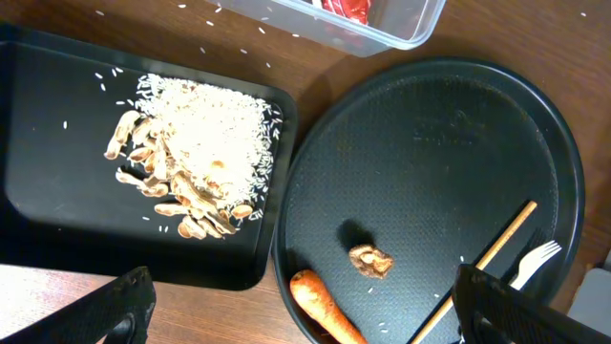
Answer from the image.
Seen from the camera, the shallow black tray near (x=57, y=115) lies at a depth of eleven inches.
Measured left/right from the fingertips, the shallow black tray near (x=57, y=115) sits nine inches to the left.
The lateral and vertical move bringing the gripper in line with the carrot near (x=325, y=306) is one inch to the right and seven inches down.
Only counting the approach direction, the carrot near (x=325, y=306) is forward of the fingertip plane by six inches.
